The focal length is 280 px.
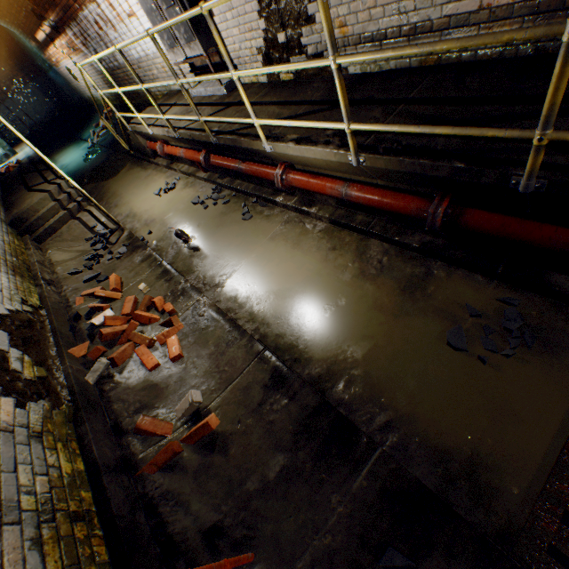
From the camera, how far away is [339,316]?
276 centimetres

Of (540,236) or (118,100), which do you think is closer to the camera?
(540,236)

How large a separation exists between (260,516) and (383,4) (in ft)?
14.5

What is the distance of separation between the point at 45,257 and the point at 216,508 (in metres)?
5.50

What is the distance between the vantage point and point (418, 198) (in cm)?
251

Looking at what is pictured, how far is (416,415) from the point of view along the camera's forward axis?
81.0 inches

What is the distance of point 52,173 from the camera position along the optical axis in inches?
262

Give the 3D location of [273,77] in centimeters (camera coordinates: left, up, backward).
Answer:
(17, 317, -436)

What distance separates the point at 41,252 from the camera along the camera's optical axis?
525cm

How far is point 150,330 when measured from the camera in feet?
11.1

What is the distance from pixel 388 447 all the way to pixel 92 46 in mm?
11557

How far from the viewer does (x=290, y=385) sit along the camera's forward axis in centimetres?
241

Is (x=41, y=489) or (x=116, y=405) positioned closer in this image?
(x=41, y=489)

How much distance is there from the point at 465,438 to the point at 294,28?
4.61m

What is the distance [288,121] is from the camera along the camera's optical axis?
2.72m

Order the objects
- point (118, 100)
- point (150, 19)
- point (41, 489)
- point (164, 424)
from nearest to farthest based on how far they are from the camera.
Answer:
point (41, 489) → point (164, 424) → point (150, 19) → point (118, 100)

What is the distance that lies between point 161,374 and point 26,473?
4.02 feet

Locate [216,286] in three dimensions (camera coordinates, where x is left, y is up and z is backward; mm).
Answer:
(882, -29, -3691)

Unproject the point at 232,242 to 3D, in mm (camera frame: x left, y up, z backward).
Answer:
(751, 610, -4109)

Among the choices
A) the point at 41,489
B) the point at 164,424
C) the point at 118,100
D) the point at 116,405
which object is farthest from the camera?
the point at 118,100

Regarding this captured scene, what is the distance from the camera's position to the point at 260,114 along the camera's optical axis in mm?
3844

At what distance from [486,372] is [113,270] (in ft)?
16.3

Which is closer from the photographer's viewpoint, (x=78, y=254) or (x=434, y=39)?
(x=434, y=39)
